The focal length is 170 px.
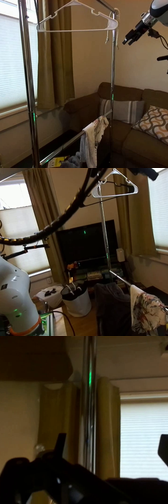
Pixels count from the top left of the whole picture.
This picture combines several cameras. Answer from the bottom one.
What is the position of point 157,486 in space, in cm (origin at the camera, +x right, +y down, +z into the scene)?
(4.0, 3.6, 9.3)

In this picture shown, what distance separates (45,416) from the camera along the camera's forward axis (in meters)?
1.224

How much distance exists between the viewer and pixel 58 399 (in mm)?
1242

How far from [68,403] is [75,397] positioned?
0.265 ft

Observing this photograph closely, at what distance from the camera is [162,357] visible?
1.380 m

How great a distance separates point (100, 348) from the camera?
1496 mm

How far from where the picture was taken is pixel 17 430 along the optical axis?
1.248m

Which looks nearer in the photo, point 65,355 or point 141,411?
point 65,355

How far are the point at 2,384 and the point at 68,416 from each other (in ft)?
2.009

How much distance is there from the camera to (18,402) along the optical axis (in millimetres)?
1297

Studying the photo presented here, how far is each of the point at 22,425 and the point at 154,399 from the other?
1.007m

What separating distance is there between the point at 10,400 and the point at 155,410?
1100 millimetres

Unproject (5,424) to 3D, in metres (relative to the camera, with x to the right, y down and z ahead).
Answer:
(-0.583, 0.036, 1.267)

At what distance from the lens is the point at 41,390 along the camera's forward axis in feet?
4.178

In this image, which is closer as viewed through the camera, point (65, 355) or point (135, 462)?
point (65, 355)

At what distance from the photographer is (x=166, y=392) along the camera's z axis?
1294mm

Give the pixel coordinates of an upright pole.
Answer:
(89, 406)
